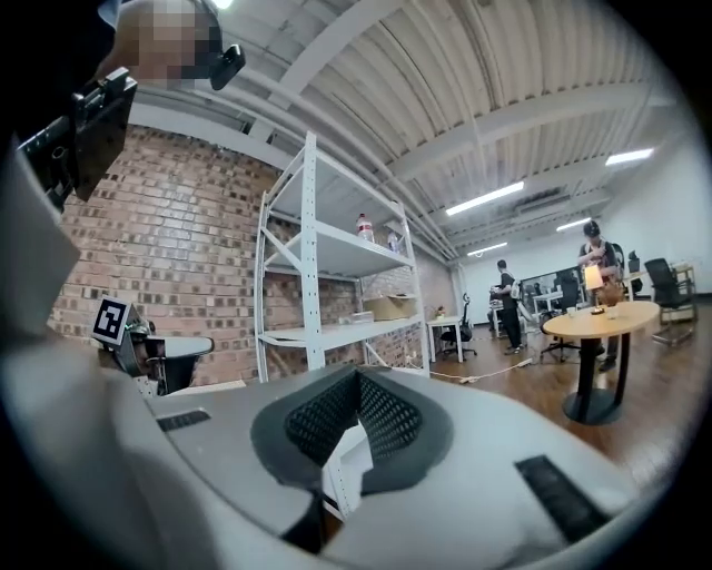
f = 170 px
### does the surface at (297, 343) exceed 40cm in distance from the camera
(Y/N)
Y

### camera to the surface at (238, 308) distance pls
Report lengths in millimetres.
approx. 863mm

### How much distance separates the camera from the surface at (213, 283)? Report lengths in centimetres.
approx. 77.6cm

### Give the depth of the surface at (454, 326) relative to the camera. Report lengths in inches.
approx. 113.6in

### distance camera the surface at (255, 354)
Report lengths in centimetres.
approx. 87.6cm

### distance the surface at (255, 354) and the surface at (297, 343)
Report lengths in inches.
approx. 21.6in

